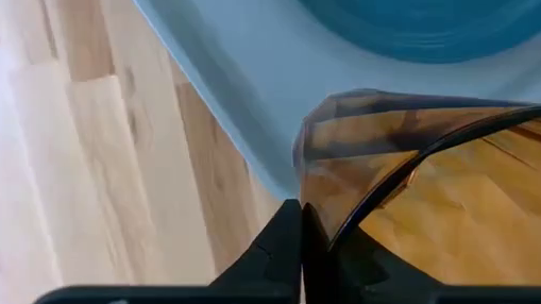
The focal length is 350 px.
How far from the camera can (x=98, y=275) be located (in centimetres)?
30.2

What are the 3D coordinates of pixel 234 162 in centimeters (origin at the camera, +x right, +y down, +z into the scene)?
(-3.0, 0.8, 28.5)

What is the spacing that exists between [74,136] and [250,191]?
155 millimetres

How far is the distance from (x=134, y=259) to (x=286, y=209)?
24.8 cm

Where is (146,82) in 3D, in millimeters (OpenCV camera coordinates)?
(-101, -57, 283)

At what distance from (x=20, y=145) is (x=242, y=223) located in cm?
20.1

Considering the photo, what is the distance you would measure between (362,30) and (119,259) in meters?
0.28

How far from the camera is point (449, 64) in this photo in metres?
0.26

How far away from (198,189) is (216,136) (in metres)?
0.05

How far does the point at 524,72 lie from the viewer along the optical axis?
0.25 meters

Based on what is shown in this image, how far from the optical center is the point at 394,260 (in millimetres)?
67

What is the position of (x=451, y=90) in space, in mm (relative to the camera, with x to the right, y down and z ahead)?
(141, -48, 265)

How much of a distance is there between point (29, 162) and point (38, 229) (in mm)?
59

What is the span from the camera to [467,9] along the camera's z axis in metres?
0.26

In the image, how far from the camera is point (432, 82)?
26.6 cm

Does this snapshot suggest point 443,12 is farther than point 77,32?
No

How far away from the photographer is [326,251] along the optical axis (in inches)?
3.05

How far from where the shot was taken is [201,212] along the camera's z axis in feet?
0.95

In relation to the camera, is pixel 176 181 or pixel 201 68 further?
pixel 176 181

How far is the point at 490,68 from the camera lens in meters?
0.26

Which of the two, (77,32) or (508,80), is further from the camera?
(77,32)
